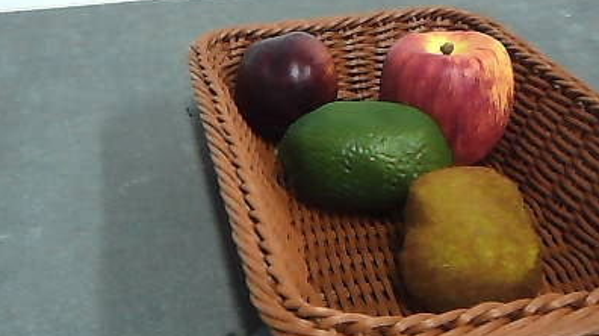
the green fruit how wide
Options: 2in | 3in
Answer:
2in
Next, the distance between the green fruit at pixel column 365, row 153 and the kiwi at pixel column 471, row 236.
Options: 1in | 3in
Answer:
3in
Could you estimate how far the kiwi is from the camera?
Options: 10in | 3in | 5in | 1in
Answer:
10in
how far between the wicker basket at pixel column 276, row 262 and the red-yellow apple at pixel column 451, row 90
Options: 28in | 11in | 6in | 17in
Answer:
6in
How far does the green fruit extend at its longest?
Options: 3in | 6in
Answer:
3in
